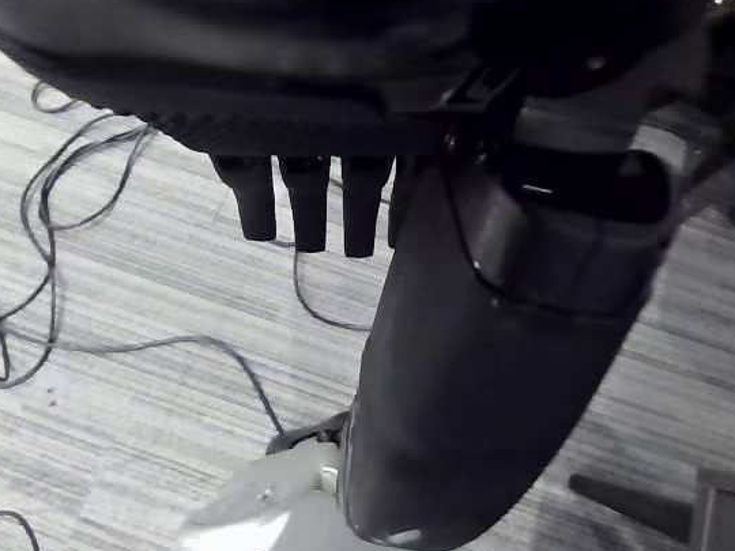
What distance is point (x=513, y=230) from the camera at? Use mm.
56 millimetres.
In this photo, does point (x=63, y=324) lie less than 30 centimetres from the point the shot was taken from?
No.
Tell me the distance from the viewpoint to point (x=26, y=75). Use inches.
26.5 inches.
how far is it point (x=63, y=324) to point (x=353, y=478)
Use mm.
630 millimetres.
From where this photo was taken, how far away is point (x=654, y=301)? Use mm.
602 millimetres.
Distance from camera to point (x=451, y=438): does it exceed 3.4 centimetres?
Yes.
